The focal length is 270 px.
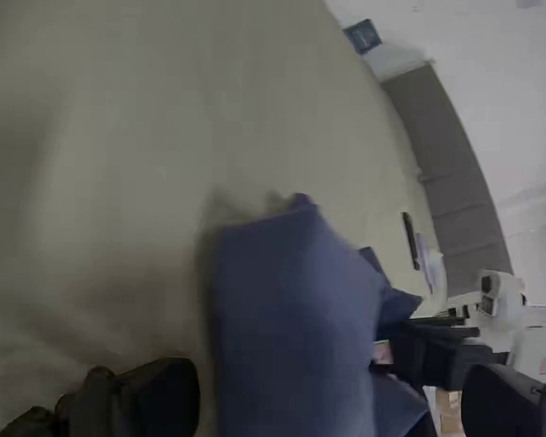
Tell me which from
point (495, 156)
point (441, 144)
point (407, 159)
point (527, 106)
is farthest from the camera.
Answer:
point (495, 156)

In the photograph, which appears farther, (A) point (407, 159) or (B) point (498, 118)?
(B) point (498, 118)

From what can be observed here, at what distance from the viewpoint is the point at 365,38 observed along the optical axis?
105.6 centimetres

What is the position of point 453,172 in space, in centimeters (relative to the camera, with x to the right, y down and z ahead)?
(71.0, -20.2, 90.1)

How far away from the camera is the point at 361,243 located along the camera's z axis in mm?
282

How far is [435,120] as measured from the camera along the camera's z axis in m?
0.99

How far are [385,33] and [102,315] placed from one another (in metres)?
1.43

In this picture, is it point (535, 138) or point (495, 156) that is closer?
point (535, 138)

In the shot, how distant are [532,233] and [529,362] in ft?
16.51

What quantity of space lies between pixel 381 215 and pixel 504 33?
1509mm

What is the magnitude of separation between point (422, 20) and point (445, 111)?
477mm

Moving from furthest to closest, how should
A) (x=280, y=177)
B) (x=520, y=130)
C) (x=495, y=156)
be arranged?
(x=495, y=156) > (x=520, y=130) > (x=280, y=177)

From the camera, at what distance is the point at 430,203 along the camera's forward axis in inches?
36.68

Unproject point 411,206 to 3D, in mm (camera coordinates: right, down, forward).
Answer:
(357, -36, 633)

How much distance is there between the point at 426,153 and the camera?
0.99 meters

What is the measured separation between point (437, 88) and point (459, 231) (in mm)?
706

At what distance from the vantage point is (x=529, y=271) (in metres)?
2.92

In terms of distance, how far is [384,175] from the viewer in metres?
0.47

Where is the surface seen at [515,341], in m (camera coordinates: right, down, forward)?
(0.177, 0.091, 0.128)

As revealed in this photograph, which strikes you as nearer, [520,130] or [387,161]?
[387,161]

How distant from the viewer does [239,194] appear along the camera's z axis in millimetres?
150

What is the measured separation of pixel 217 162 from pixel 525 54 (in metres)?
1.93

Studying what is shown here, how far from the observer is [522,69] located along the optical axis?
3.339 ft
